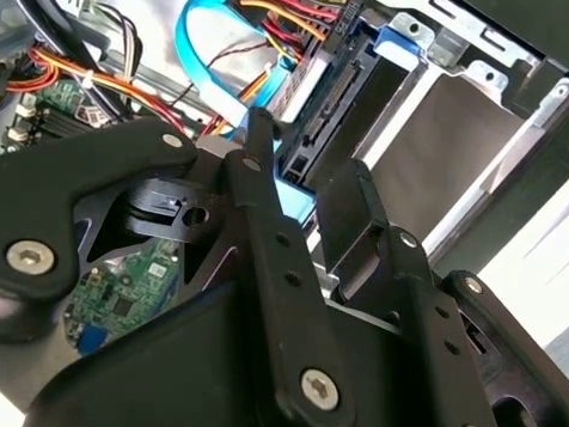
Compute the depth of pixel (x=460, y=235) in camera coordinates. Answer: 0.200 m
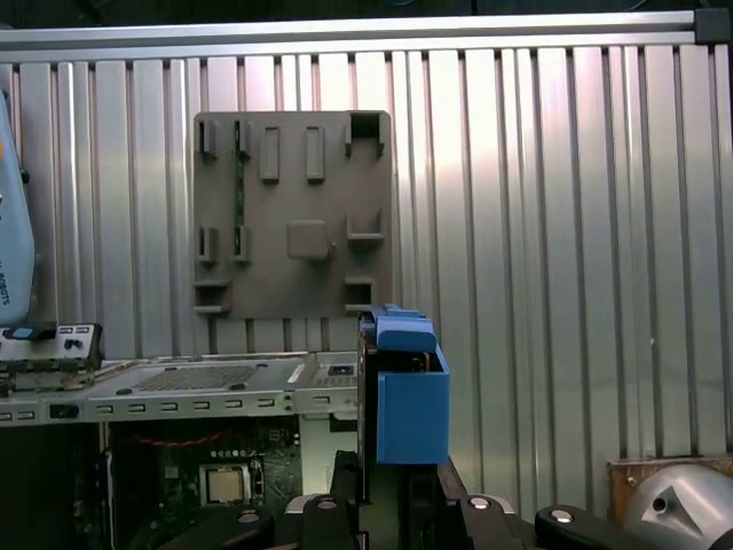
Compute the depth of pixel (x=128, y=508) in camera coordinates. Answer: 0.408 m
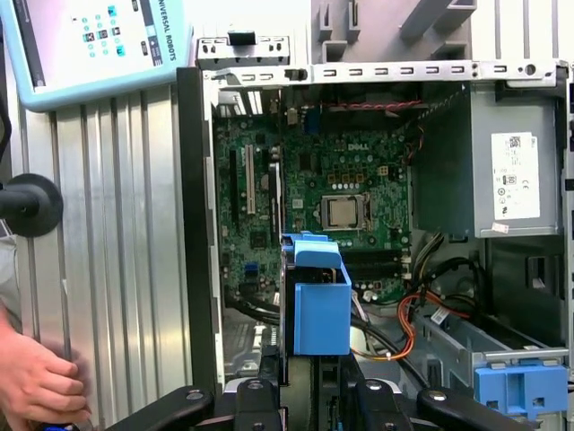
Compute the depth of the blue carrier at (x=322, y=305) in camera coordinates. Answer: 0.123 m
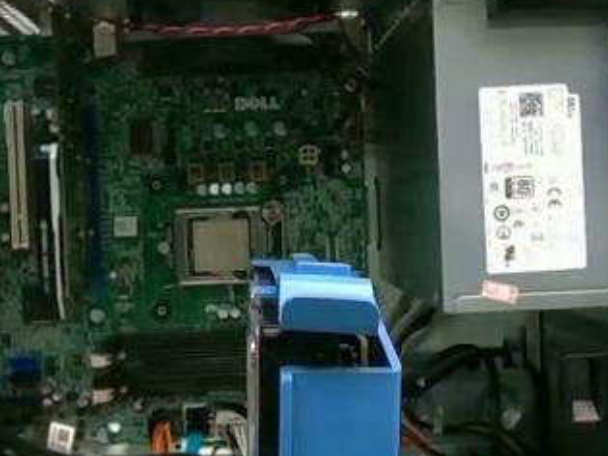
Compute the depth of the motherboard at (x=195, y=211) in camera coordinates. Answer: 0.448 m
